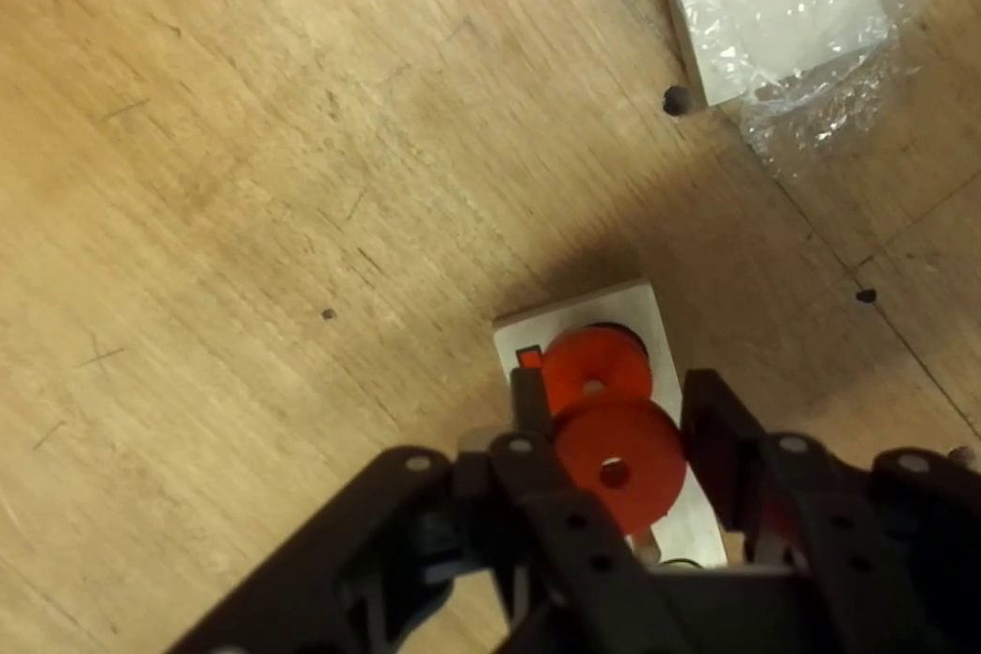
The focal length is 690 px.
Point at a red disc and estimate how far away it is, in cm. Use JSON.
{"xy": [616, 434], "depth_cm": 15.7}
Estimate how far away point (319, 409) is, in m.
0.245
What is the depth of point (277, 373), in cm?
24.2
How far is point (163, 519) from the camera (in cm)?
25.7
